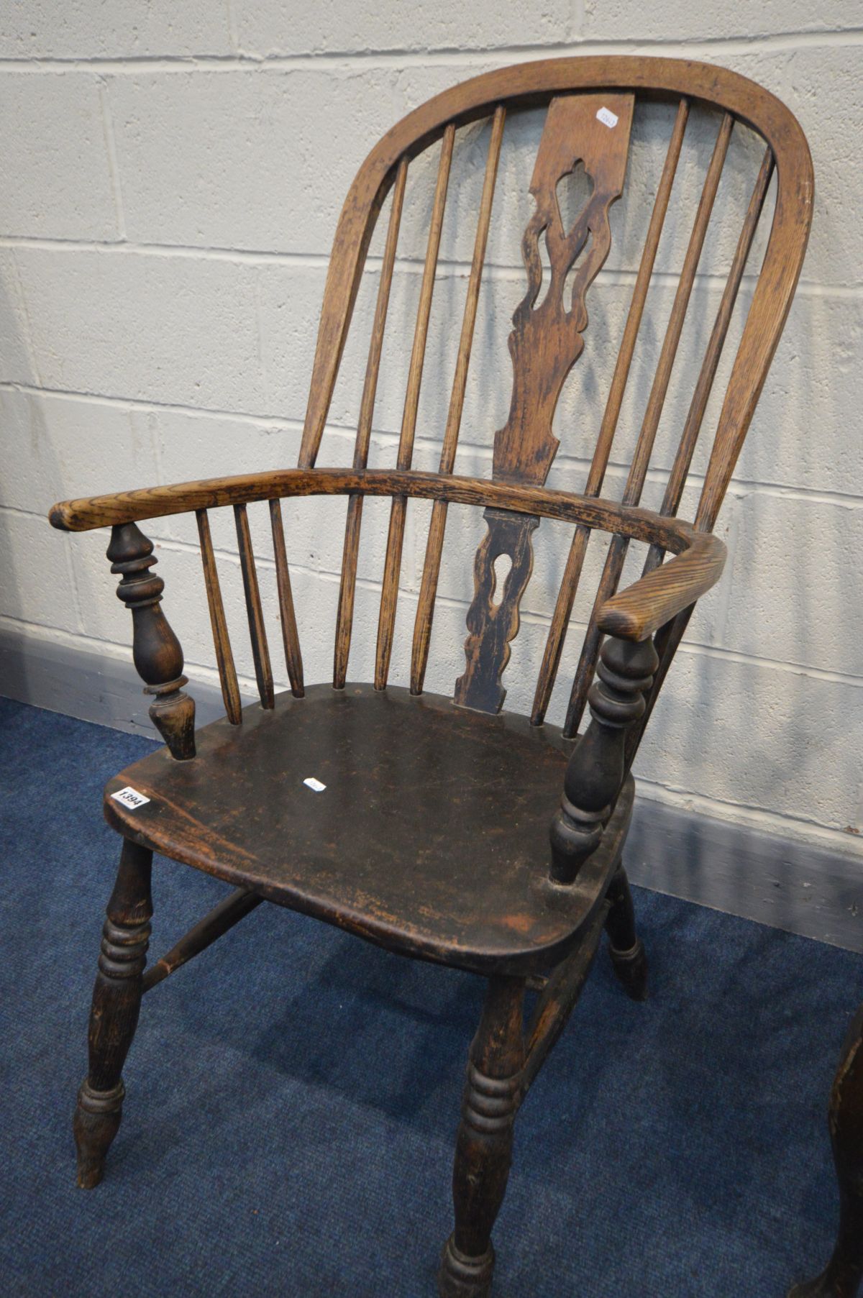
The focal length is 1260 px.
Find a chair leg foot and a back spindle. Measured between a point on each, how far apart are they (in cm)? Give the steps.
Chair leg foot: pixel (114, 1012), depth ≈ 118.8 cm
Back spindle: pixel (651, 425), depth ≈ 123.8 cm
Difference across the image ≈ 76.6 cm
Depth difference = 123.8 - 118.8 = 5.0 cm
Distance = √(difference across the image² + depth difference²) = √(76.6² + 5.0²) = 76.8 cm
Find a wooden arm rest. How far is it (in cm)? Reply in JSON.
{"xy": [370, 485], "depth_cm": 134.3}
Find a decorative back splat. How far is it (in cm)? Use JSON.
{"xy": [544, 359], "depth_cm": 129.3}
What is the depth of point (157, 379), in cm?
168.2
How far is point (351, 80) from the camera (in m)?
1.395
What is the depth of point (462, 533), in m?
1.551
